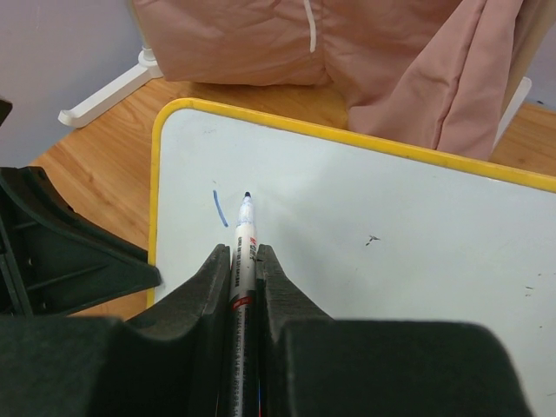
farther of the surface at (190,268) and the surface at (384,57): The surface at (384,57).
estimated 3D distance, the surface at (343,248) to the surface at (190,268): 10 centimeters.
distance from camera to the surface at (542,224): 16 centimeters.
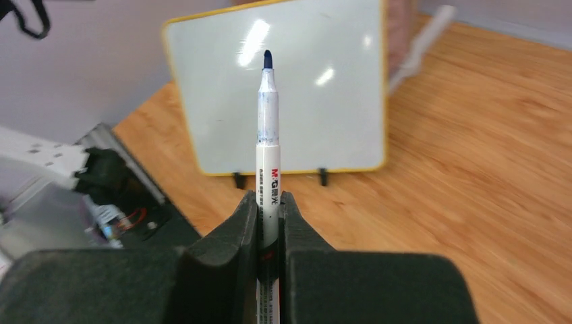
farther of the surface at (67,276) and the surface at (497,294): The surface at (497,294).
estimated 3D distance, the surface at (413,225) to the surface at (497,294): 13 centimeters.
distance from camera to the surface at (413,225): 45 centimeters.
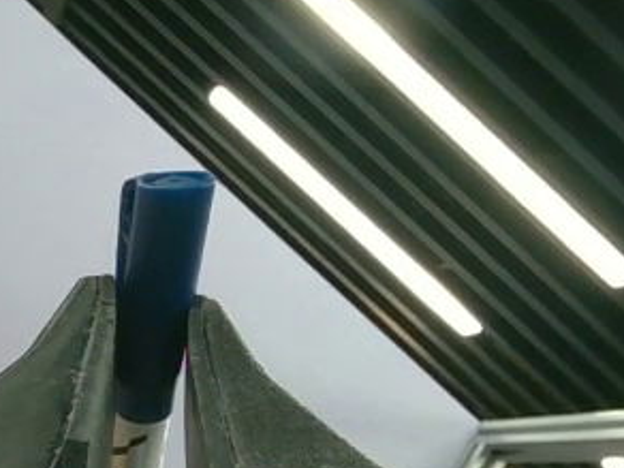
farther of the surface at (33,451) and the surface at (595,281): The surface at (595,281).
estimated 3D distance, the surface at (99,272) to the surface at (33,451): 79 centimeters.
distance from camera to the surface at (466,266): 251 centimeters.
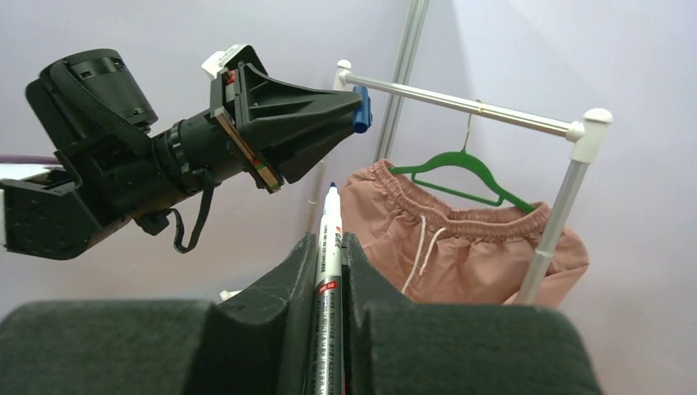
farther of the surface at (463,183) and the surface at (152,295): The surface at (152,295).
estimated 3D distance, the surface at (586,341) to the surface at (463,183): 37 centimeters.
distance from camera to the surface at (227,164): 27 centimeters.
